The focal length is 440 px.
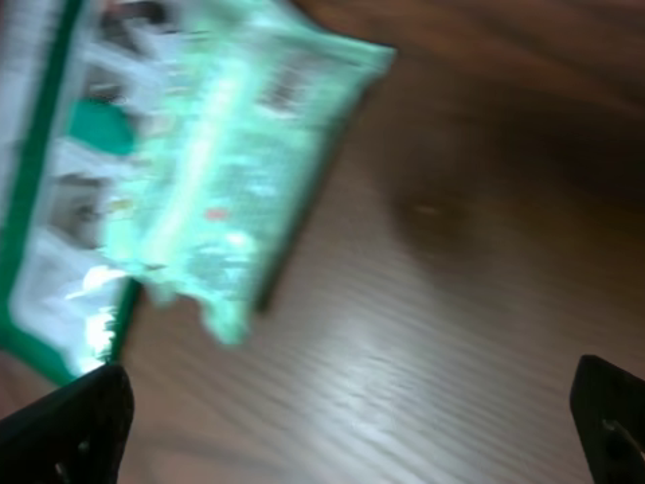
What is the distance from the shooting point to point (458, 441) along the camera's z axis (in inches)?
6.48

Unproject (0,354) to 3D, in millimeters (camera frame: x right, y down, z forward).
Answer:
(-192, 67, 268)

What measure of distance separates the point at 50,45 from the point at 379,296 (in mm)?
197

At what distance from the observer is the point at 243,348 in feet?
0.658

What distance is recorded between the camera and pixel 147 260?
186 mm

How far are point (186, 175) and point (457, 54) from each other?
0.375 feet

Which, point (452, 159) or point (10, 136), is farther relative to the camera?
point (10, 136)

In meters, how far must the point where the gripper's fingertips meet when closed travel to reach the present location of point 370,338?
0.083

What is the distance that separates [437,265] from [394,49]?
8.5cm

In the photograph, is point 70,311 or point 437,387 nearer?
point 437,387

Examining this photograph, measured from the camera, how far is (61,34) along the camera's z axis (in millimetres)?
211

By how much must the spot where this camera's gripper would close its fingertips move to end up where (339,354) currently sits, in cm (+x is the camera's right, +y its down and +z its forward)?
(0.3, 1.2, 8.8)

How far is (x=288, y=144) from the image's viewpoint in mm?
165

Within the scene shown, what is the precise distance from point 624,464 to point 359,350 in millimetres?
111

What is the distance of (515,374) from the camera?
155 millimetres

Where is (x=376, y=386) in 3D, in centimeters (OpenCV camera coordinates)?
(2.2, 5.9, 17.6)

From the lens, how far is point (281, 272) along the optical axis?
0.625 feet

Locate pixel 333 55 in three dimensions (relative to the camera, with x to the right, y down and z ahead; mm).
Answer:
(5, -72, 168)

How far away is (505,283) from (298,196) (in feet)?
0.276

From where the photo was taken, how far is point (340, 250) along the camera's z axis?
180 mm

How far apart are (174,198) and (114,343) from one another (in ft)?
0.305

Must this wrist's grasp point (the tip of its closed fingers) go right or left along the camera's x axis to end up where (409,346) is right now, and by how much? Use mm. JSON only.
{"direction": "right", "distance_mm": 30}

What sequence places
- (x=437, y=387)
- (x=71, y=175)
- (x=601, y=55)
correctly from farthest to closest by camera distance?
(x=71, y=175) → (x=437, y=387) → (x=601, y=55)

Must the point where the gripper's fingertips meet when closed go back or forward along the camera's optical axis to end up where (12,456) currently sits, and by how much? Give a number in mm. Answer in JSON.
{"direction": "back", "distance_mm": 27}

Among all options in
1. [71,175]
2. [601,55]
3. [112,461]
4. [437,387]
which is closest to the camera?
[112,461]

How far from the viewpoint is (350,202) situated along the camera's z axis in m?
0.177

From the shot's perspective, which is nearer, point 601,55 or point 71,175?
point 601,55
